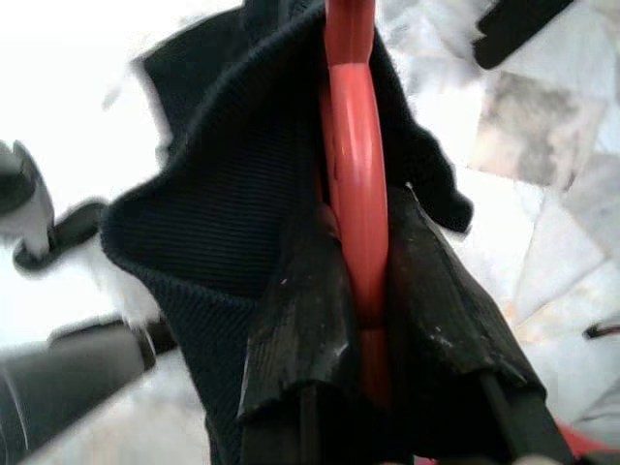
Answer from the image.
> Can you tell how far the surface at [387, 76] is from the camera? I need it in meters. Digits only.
0.083
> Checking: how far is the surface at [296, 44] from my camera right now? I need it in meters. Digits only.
0.083
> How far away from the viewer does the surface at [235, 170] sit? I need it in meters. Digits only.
0.100
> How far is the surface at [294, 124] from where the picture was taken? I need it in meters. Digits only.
0.102
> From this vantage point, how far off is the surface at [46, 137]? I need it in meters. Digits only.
0.755
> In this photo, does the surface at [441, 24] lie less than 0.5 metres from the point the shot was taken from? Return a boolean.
false
